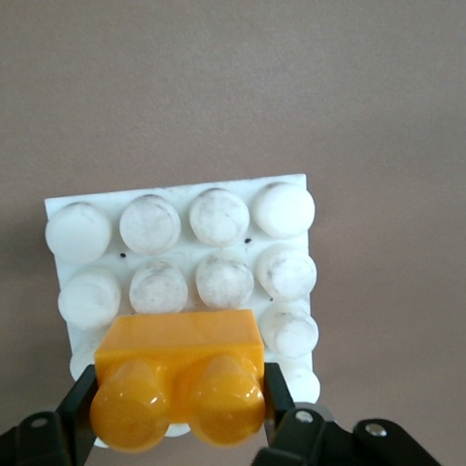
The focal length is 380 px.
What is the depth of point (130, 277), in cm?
18.5
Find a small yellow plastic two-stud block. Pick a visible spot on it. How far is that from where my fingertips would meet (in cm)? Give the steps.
Where the fingertips would meet: at (184, 379), depth ≈ 16.4 cm
Small yellow plastic two-stud block: at (188, 368), depth ≈ 13.6 cm
Forward = object depth − fingertip depth = 13.6 − 16.4 = -2.8 cm
Right of the fingertips ≈ 0.3 cm
Down from the fingertips ≈ -1.5 cm
Straight-line distance = √(forward² + right² + down²) = √((-2.8)² + 0.3² + (-1.5)²) = 3.2 cm
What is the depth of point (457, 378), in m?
0.235
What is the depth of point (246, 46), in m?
0.180
